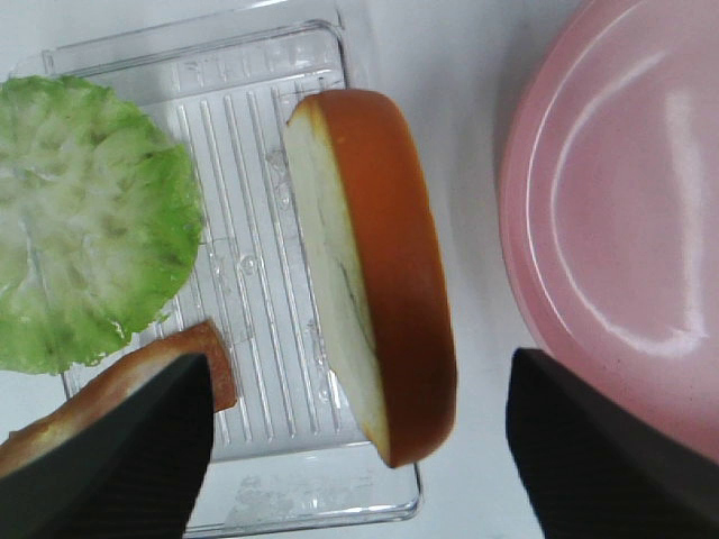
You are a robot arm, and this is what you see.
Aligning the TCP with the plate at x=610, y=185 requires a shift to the right.
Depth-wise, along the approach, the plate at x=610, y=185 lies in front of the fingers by 0.124 m.
